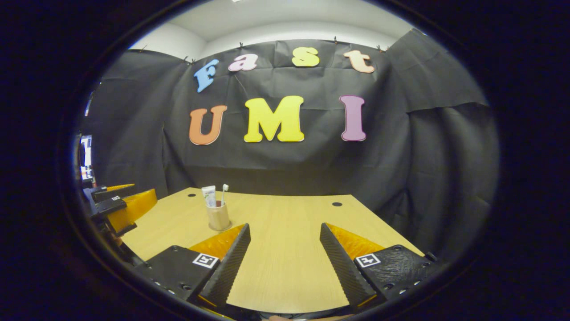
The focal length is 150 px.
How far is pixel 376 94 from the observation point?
24.22 inches

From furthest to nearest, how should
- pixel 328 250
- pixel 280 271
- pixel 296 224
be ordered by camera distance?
1. pixel 296 224
2. pixel 280 271
3. pixel 328 250

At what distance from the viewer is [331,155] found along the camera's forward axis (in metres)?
0.701

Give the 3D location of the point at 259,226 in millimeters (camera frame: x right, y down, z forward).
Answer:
(-97, 249, 458)

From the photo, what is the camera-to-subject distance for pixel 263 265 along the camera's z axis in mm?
252

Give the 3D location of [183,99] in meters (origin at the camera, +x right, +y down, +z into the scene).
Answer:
(-0.702, -0.505, 0.679)

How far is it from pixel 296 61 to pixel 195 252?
108.1 centimetres

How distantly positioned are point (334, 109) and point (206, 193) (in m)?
0.726

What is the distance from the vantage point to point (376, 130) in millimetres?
637

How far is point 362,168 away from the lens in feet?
2.237

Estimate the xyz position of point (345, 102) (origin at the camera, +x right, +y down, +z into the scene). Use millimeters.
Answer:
(313, -376, 649)

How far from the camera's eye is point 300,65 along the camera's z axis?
0.716 metres

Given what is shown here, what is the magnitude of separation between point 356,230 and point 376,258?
44.9 cm

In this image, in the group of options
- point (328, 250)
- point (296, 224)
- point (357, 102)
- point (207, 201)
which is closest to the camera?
point (328, 250)

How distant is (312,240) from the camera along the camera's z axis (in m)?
0.372

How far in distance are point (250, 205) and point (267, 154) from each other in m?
0.307

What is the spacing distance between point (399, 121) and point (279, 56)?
895 mm

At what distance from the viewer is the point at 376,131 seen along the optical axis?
0.637 m

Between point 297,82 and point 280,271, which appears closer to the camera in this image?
point 280,271

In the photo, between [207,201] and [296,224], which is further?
[296,224]

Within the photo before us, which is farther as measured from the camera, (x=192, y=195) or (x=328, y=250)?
(x=192, y=195)

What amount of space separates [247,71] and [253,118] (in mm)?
418

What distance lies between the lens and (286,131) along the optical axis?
72.7 centimetres
